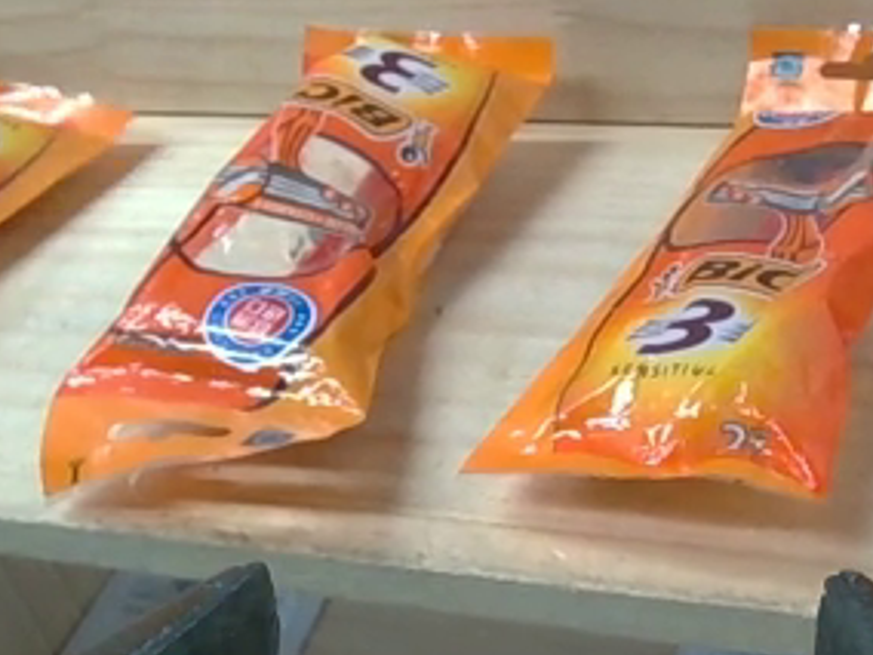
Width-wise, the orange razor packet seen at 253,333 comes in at 2.3in.
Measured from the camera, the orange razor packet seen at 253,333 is 10.4in away.
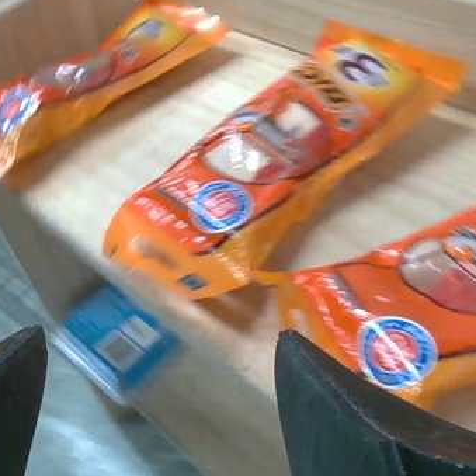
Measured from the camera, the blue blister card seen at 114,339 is 18.2in away.
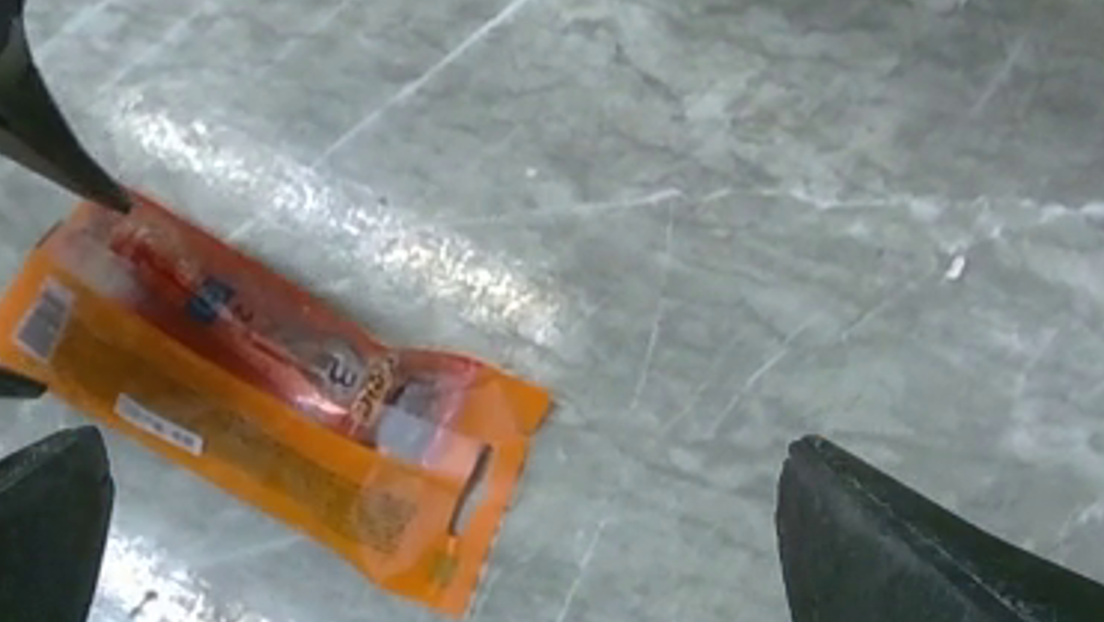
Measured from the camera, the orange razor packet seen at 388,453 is 13.5in away.
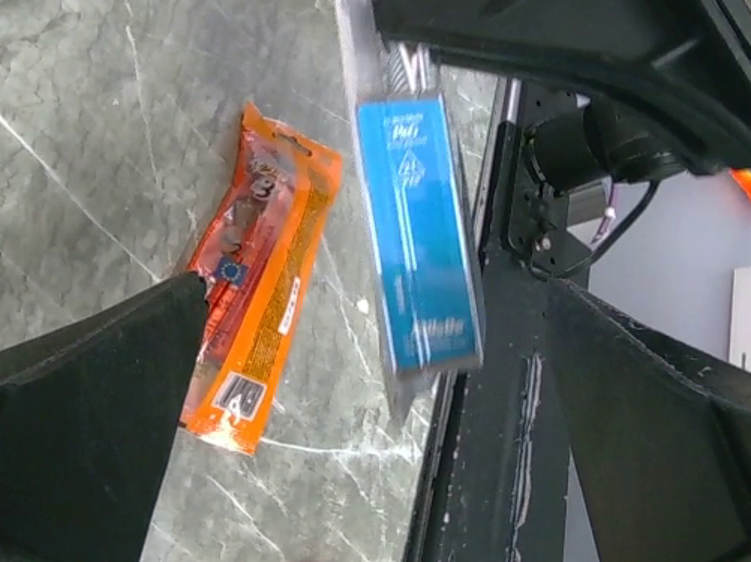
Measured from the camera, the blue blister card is 5.6in away.
